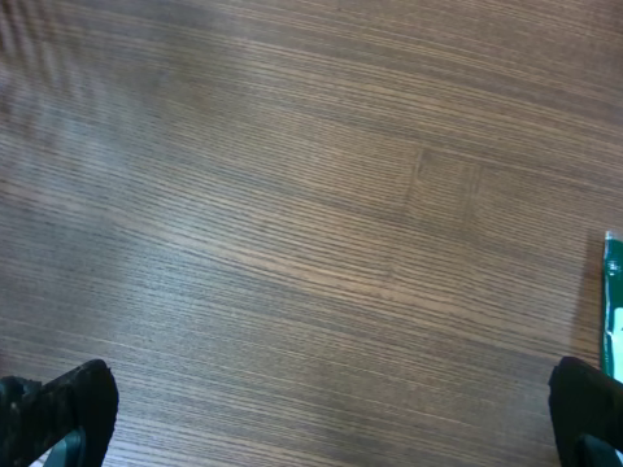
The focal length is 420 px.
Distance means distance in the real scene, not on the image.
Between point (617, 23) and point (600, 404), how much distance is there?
0.976 feet

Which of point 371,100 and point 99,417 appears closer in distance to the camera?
point 99,417

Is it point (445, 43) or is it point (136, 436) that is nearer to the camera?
point (136, 436)

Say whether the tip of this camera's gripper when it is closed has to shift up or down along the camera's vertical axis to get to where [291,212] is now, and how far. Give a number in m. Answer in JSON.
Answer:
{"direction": "up", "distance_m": 0.046}

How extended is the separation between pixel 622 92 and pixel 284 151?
0.724ft

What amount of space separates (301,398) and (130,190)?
0.500 ft

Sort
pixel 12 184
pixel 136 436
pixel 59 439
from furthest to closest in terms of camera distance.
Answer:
pixel 12 184 > pixel 136 436 > pixel 59 439

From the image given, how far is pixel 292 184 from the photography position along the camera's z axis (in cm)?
24.8

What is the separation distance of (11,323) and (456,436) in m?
0.249

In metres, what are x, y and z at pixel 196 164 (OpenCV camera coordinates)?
(-0.067, -0.041, 0.250)

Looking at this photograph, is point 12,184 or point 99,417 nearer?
point 99,417

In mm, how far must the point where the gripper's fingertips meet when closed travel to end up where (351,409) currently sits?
147

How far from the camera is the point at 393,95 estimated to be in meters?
0.258

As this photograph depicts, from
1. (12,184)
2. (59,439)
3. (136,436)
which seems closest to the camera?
(59,439)

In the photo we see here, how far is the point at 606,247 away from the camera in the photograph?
0.792ft

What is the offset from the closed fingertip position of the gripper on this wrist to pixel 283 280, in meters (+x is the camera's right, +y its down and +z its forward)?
(-0.020, -0.007, 0.144)

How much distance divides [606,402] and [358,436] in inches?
6.77

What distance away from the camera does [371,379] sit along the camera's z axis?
0.230 m

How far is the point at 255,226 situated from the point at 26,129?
146mm

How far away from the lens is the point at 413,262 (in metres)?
0.241

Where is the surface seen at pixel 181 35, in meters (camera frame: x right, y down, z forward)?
(-0.080, -0.123, 0.264)

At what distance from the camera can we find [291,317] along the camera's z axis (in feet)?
0.773

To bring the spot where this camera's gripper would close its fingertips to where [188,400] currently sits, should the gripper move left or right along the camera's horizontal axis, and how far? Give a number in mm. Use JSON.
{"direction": "left", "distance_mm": 70}

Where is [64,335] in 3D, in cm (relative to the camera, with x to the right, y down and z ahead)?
(-13.3, 5.5, 23.4)

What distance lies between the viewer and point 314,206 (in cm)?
24.6

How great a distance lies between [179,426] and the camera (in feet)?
0.742

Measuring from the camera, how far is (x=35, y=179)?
249 mm
